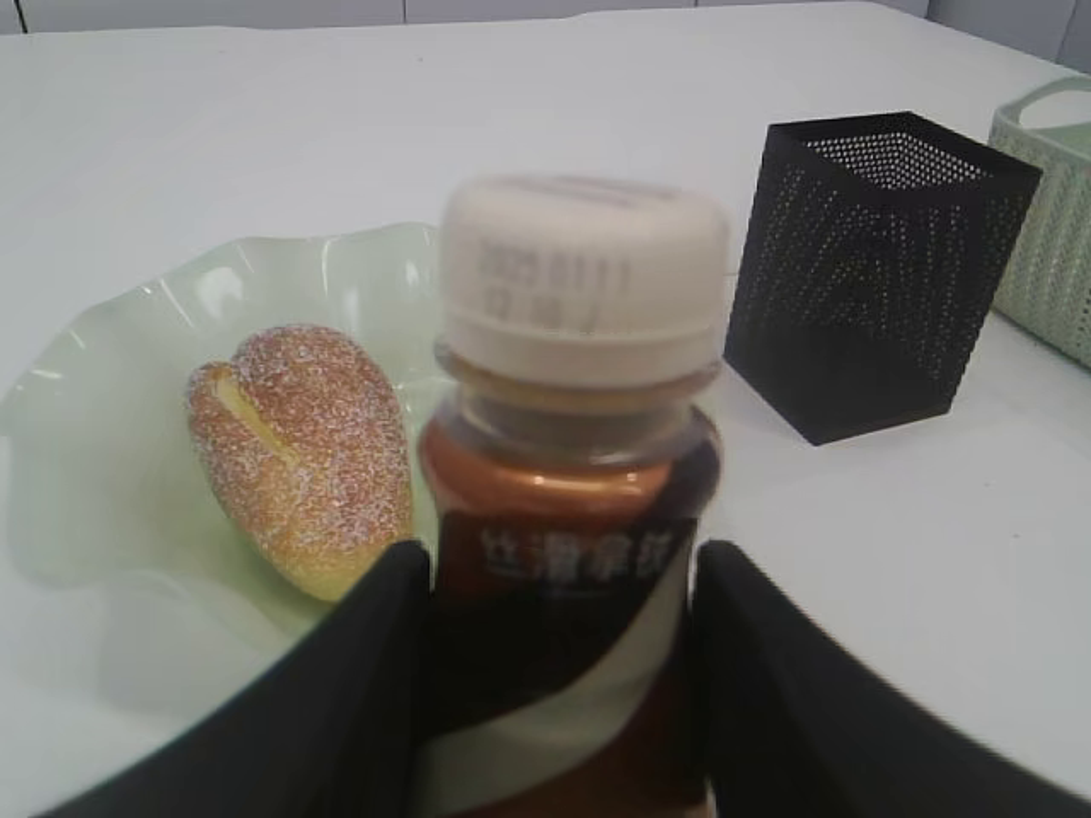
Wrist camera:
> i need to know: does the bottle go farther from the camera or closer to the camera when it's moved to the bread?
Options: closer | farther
farther
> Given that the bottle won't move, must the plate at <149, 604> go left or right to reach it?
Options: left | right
right
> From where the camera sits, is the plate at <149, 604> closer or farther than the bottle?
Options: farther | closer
farther
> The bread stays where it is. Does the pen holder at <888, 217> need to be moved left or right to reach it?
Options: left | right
left
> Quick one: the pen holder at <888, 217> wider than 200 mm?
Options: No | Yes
No
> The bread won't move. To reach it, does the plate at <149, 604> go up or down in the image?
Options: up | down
up
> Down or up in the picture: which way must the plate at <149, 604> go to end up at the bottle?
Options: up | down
up
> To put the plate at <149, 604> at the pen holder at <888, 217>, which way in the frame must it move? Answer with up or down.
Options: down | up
up
